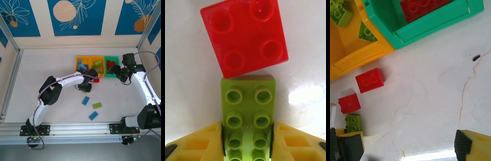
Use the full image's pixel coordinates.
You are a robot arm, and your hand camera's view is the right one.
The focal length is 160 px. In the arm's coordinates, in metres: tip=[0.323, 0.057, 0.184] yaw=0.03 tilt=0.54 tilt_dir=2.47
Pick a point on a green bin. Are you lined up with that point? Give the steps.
Green bin: at (428, 29)
Spot straight below the gripper: (442, 87)
Gap right in the image ≈ -0.016 m
Gap up in the image ≈ 0.081 m
Image right, in the arm's axes = (cos(yaw), sin(yaw)) = (cos(0.03), sin(0.03)) = (1.000, 0.030)
Image up, in the arm's axes = (-sin(yaw), cos(yaw)) = (-0.030, 1.000)
Move = gap right × image right + gap up × image up = -0.016 × (1.000, 0.030) + 0.081 × (-0.030, 1.000) = (-0.018, 0.081) m
Goal = tip + move = (0.323, 0.057) + (-0.018, 0.081) = (0.305, 0.138) m
Distance to move = √((-0.018)² + 0.081²) = 0.083 m
Lined up (within 0.02 m)? 0.083 ≥ 0.02, so no
